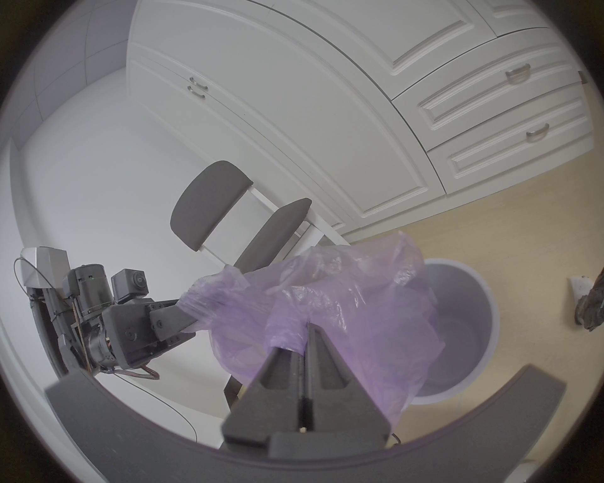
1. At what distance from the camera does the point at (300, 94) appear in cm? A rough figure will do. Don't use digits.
thirty-nine centimetres
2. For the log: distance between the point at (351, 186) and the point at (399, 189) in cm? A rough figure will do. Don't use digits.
eighteen centimetres
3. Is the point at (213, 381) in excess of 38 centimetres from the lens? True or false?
true
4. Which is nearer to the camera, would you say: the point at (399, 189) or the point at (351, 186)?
the point at (399, 189)
